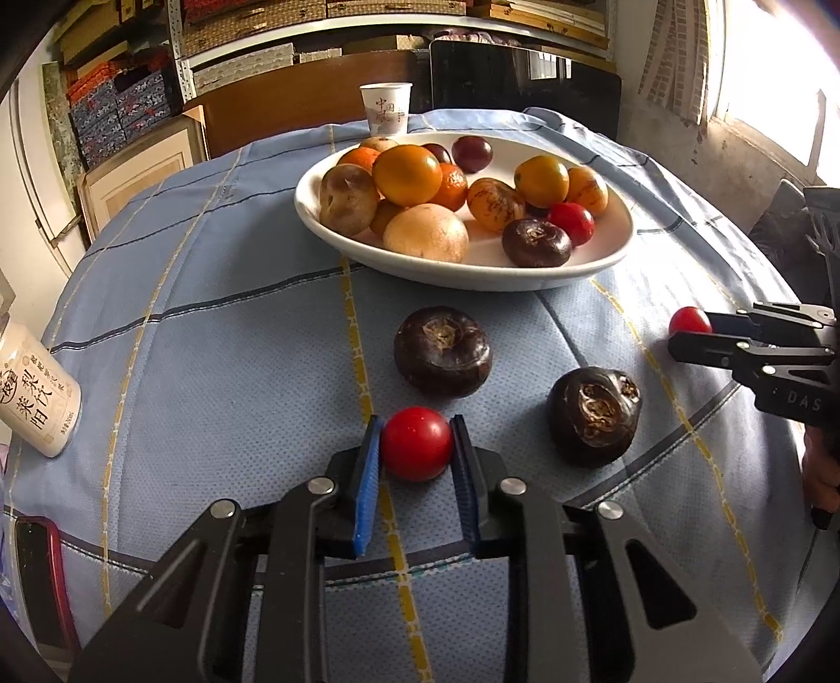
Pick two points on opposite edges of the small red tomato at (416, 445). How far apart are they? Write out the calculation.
Real span ≈ 2.7 cm
Edge pixels: (416, 406), (416, 483)
Span in the image = 483 − 406 = 77 px
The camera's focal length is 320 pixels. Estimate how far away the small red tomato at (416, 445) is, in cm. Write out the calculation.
Distance = focal length × real span / span in the image = 320 × 2.7 / 77 = 11.2 cm
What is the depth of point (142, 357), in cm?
15.7
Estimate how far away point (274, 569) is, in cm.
4.6
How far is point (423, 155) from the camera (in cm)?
15.6
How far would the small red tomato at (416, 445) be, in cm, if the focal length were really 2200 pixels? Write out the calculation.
Distance = focal length × real span / span in the image = 2200 × 2.7 / 77 = 77.1 cm
